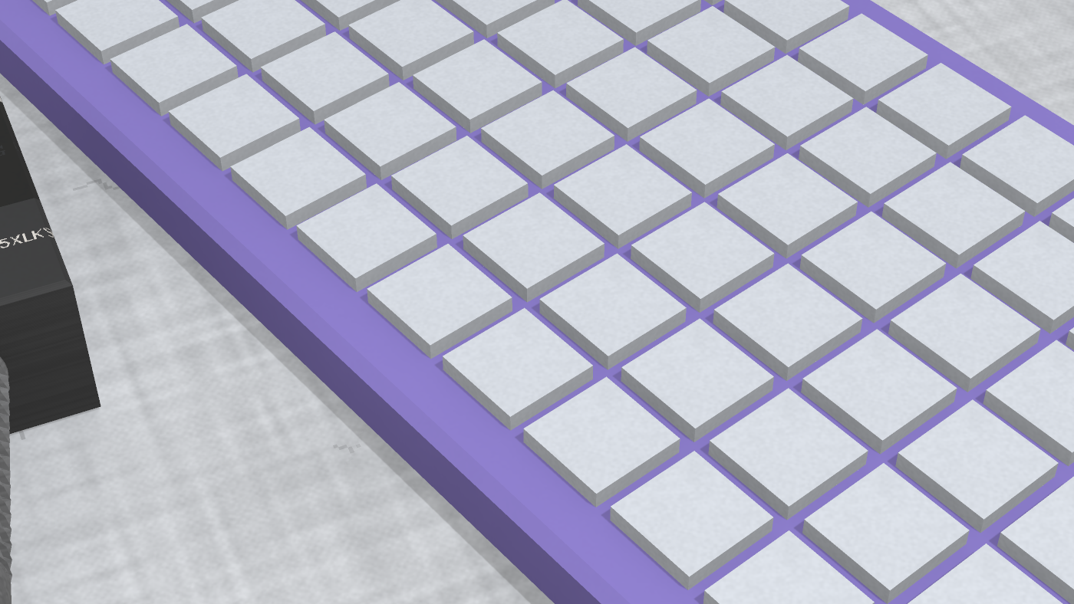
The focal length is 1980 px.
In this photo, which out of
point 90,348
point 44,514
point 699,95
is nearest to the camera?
point 44,514

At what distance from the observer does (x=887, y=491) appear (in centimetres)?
27.7

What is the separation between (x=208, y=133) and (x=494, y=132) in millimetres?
48

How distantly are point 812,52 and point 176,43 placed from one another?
113mm

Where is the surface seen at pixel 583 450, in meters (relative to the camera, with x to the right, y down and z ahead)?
(0.007, 0.021, 0.283)

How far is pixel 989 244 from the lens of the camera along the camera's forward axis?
0.317 meters

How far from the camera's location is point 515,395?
0.290m

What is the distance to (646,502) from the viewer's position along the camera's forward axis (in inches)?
10.86

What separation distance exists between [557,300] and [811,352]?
4.0 centimetres

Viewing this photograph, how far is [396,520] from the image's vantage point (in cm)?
29.5

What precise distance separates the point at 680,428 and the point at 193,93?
0.112 metres

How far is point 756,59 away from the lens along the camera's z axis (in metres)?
0.348

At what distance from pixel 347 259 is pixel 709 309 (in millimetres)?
57

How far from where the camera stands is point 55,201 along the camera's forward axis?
1.138 feet

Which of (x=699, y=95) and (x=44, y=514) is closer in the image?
(x=44, y=514)

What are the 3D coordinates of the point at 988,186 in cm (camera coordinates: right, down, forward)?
(7.5, -1.9, 32.8)

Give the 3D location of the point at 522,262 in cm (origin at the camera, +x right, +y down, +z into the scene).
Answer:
(-0.2, -0.6, 31.1)

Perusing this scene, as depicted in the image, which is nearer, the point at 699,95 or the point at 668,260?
the point at 668,260

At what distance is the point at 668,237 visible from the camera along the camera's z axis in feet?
1.032

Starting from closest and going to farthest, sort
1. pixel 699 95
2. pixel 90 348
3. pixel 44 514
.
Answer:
1. pixel 44 514
2. pixel 90 348
3. pixel 699 95

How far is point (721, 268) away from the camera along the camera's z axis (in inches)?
12.18

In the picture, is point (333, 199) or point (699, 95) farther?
point (699, 95)
